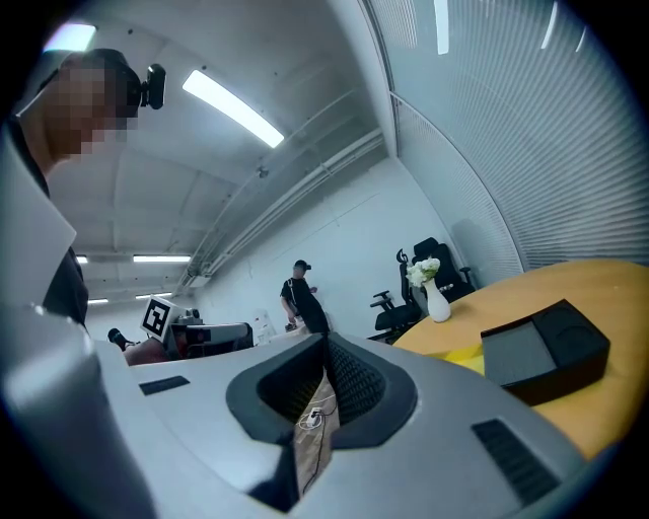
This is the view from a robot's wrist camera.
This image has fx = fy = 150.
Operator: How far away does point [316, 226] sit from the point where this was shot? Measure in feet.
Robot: roughly 9.2 ft
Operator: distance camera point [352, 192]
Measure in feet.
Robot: roughly 8.2 ft
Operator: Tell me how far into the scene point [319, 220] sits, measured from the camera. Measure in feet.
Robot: roughly 9.1 ft
